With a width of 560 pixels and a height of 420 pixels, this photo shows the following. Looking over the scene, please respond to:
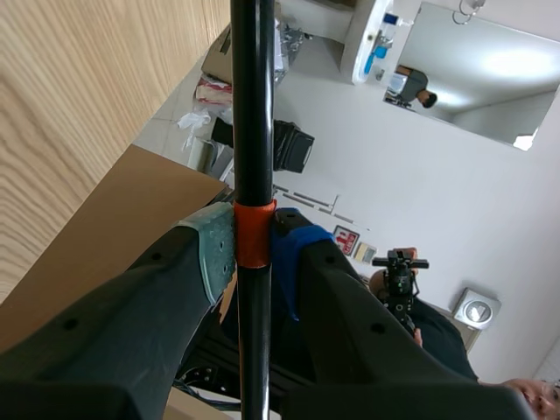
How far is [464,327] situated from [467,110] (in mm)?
1416

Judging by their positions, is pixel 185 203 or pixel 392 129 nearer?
pixel 185 203

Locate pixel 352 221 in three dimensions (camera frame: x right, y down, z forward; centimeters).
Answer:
(44.4, 9.3, 229.1)

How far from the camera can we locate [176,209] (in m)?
0.642

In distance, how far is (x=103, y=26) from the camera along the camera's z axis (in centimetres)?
20.1

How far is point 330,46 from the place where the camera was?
212.3 cm

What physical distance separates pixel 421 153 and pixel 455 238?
0.591 m

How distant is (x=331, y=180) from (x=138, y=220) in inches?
70.62

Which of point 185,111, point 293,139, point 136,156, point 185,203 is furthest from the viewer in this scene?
point 293,139

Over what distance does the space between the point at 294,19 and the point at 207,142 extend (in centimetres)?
86.9

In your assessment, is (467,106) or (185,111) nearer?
(185,111)

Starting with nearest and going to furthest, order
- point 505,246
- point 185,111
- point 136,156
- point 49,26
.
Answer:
point 49,26
point 136,156
point 185,111
point 505,246

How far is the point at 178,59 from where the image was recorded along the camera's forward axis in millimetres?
284

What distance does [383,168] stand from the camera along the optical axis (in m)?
2.206

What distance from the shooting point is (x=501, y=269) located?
2.159 meters

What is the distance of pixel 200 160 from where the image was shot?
7.147 ft

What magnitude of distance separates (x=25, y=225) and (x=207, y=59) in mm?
1718

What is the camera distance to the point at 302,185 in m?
2.318

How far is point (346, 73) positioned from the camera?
1.937 metres

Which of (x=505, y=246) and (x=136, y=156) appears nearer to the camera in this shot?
(x=136, y=156)

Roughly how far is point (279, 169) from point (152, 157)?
131.7cm

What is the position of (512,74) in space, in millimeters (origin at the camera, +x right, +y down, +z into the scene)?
(1311, -770, 1952)

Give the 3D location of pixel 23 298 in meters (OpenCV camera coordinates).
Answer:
(-0.329, 0.114, 0.423)
